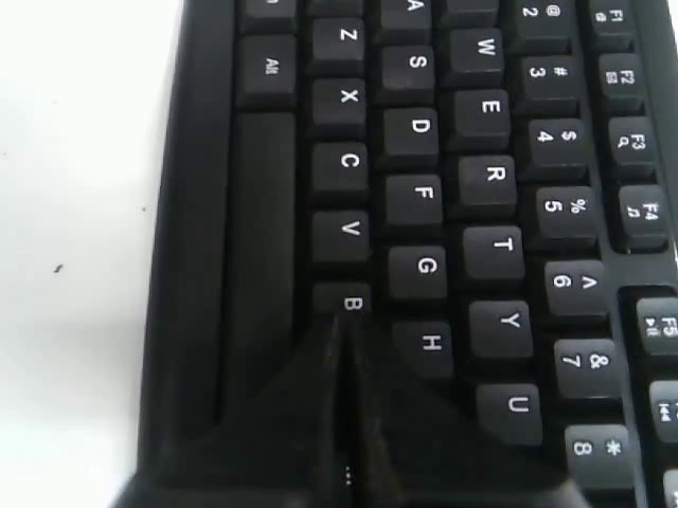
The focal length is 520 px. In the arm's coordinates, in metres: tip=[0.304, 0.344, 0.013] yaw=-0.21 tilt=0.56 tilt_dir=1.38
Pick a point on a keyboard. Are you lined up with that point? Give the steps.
Keyboard: pixel (446, 169)
Spot straight below the gripper: (344, 377)
Offset right in the image ≈ 0.026 m
Offset up in the image ≈ 0.054 m
Image right, in the arm's axes = (cos(yaw), sin(yaw)) = (cos(-0.21), sin(-0.21)) = (0.978, -0.208)
Image up, in the arm's axes = (-sin(yaw), cos(yaw)) = (0.208, 0.978)
Move = offset right × image right + offset up × image up = 0.026 × (0.978, -0.208) + 0.054 × (0.208, 0.978) = (0.037, 0.047) m
New position = tip + move = (0.304, 0.344) + (0.037, 0.047) = (0.341, 0.391) m
Length of the move = √(0.037² + 0.047²) = 0.060 m
Lined up (within 0.02 m)? 0.060 ≥ 0.02, so no
